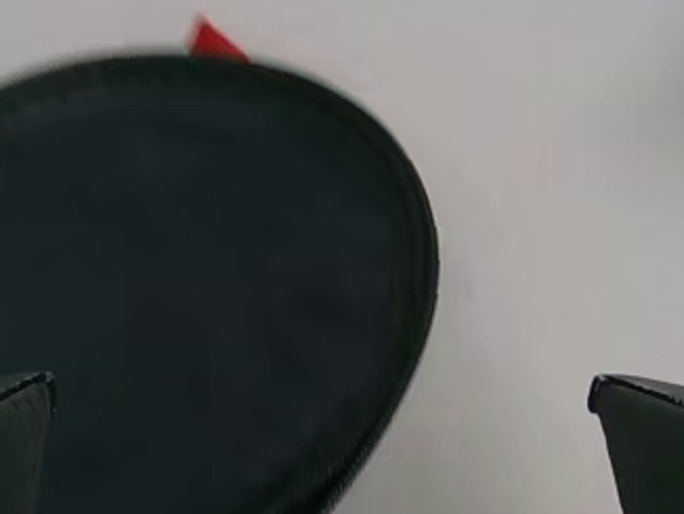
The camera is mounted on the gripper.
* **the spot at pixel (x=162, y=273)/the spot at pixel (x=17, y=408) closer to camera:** the spot at pixel (x=17, y=408)
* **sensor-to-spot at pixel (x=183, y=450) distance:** 17.8cm
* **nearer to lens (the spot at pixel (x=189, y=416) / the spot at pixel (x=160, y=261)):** the spot at pixel (x=189, y=416)
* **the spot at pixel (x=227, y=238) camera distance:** 22.4cm
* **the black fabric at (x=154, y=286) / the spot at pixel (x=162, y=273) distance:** 0.4cm
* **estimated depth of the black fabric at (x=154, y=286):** 21.4cm
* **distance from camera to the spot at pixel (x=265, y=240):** 22.2cm
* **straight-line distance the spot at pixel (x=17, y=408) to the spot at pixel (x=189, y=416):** 10.1cm
